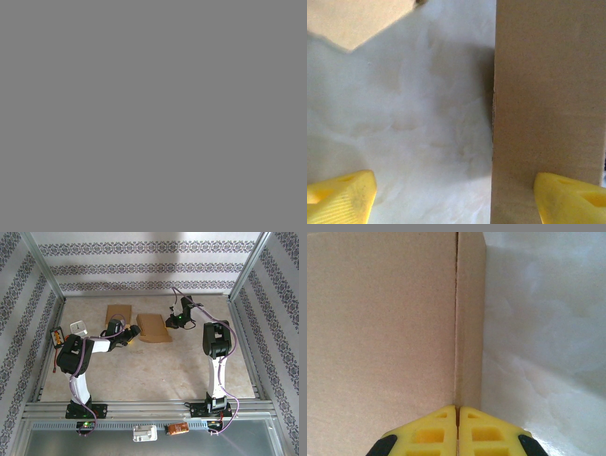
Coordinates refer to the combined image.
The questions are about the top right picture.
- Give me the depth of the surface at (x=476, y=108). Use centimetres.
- 19.1 centimetres.
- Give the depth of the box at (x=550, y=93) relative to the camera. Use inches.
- 3.3 inches.
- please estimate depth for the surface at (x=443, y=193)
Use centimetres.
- 15.5 centimetres.
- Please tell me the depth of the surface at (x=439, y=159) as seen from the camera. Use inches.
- 5.9 inches.
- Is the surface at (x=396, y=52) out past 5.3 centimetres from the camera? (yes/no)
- Yes.
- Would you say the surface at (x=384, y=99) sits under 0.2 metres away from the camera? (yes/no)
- Yes.
